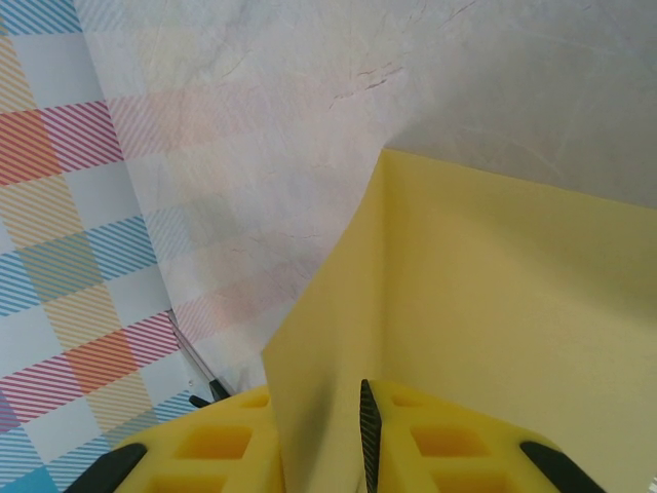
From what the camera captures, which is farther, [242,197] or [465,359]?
[242,197]

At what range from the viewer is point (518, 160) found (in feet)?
0.329

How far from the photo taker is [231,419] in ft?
0.231

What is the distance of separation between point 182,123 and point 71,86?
36.4 centimetres

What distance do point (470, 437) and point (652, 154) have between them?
6.5 cm

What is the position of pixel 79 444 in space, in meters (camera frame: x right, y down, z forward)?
(-0.401, 0.322, 0.656)

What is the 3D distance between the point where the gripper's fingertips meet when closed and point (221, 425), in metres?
0.031

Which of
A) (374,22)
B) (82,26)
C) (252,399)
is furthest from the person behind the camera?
(82,26)

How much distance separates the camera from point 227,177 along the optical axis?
0.262 m

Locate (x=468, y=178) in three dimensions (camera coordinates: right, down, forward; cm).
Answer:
(4.1, -2.0, 11.3)

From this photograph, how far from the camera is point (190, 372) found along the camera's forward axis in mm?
688

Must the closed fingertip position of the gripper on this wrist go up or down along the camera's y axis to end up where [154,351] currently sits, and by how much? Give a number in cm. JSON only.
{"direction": "down", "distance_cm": 14.6}

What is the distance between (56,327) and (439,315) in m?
0.644

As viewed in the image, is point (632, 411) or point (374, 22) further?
point (374, 22)

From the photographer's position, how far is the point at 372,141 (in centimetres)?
14.1

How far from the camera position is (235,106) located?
0.218 meters

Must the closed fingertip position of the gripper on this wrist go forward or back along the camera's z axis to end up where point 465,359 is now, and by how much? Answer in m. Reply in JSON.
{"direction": "forward", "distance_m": 0.043}

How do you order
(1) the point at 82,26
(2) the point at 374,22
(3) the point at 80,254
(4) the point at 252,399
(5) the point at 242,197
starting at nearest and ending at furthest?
(4) the point at 252,399 < (2) the point at 374,22 < (5) the point at 242,197 < (1) the point at 82,26 < (3) the point at 80,254

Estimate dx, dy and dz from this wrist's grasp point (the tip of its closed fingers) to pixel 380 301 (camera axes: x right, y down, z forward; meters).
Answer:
(0.021, -0.014, 0.065)

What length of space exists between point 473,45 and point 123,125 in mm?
473

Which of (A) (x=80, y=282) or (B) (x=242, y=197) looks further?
(A) (x=80, y=282)

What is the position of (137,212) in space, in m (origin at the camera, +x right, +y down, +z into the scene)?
(-0.293, -0.056, 0.630)

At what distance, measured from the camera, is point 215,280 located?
37.2cm

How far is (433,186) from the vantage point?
0.124 metres

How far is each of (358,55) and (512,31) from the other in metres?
0.054

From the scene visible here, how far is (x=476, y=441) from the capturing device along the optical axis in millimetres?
65

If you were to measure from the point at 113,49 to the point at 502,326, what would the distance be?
437 millimetres
